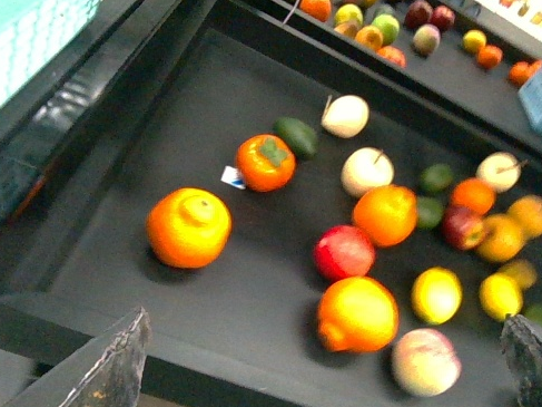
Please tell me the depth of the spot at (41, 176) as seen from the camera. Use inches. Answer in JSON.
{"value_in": 13.8}

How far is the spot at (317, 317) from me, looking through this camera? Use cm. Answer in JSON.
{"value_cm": 56.4}

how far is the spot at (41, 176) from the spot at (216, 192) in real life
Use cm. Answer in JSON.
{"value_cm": 30.1}

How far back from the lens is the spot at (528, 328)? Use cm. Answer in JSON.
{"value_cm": 9.1}

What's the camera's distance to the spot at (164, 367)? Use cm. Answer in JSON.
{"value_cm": 40.8}

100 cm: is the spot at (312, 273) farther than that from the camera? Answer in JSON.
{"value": false}

